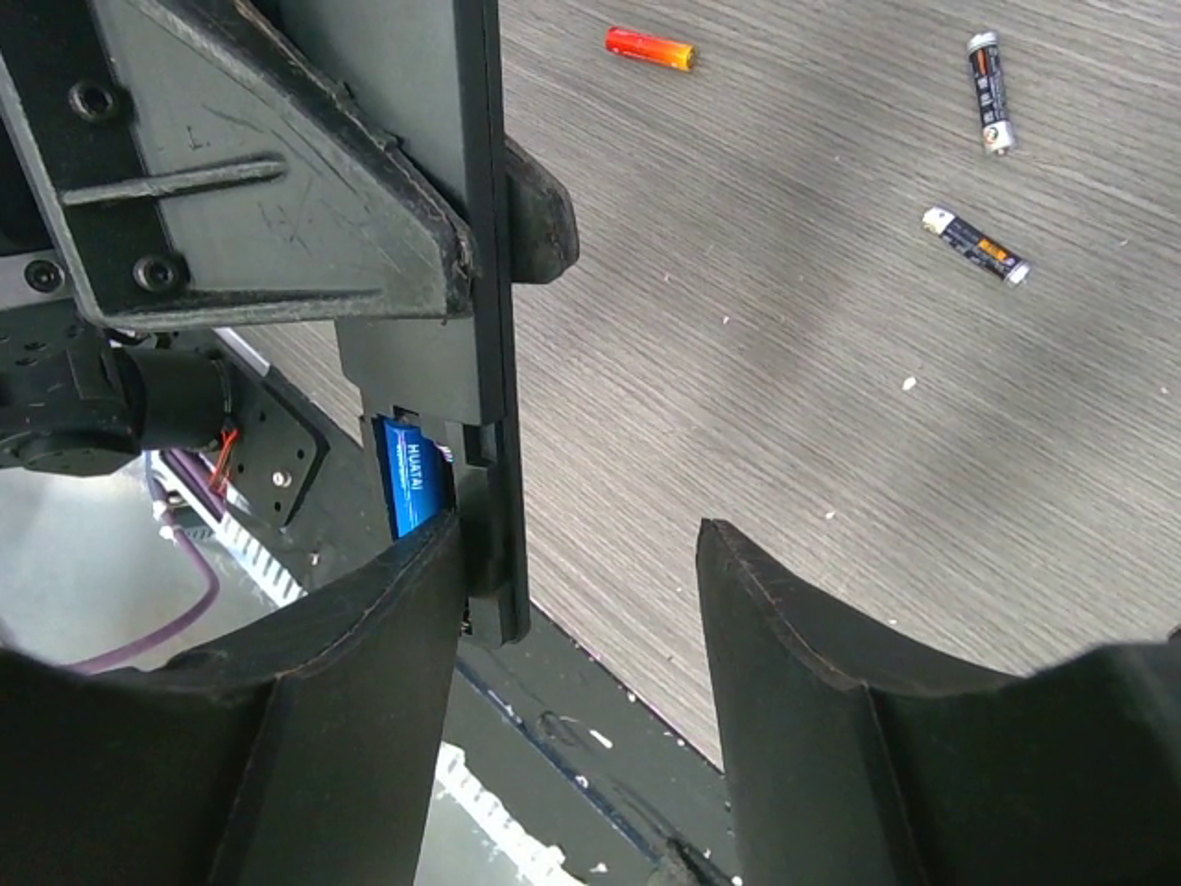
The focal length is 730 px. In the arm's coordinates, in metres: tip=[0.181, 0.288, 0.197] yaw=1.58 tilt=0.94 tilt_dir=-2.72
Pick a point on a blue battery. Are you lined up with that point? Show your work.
Blue battery: pixel (414, 471)
Going straight down, the gripper lands at: (579, 529)
Error right in the image: about -0.022 m
Error up in the image: about 0.012 m
Image right, in the arm's axes = (cos(yaw), sin(yaw)) = (cos(1.58), sin(1.58)) = (-0.009, 1.000)
Image up, in the arm's axes = (-sin(yaw), cos(yaw)) = (-1.000, -0.009)
Move = error right * image right + error up * image up = -0.022 * (-0.009, 1.000) + 0.012 * (-1.000, -0.009) = (-0.012, -0.022) m
Goal = tip + move = (0.181, 0.288) + (-0.012, -0.022) = (0.169, 0.266) m
Distance to move = sqrt((-0.012)^2 + (-0.022)^2) = 0.025 m
Lined up (within 0.02 m)? 0.025 >= 0.02, so no
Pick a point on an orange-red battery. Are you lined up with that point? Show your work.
Orange-red battery: pixel (648, 48)
Going straight down, the gripper lands at: (579, 529)
Error right in the image: about -0.059 m, after correcting for the viewing angle (in raw pixels, the point is right of the landing spot)
Error up in the image: about 0.185 m
Image right, in the arm's axes = (cos(yaw), sin(yaw)) = (cos(1.58), sin(1.58)) = (-0.009, 1.000)
Image up, in the arm's axes = (-sin(yaw), cos(yaw)) = (-1.000, -0.009)
Move = error right * image right + error up * image up = -0.059 * (-0.009, 1.000) + 0.185 * (-1.000, -0.009) = (-0.184, -0.061) m
Goal = tip + move = (0.181, 0.288) + (-0.184, -0.061) = (-0.003, 0.227) m
Distance to move = sqrt((-0.184)^2 + (-0.061)^2) = 0.194 m
Lined up (within 0.02 m)? 0.194 >= 0.02, so no
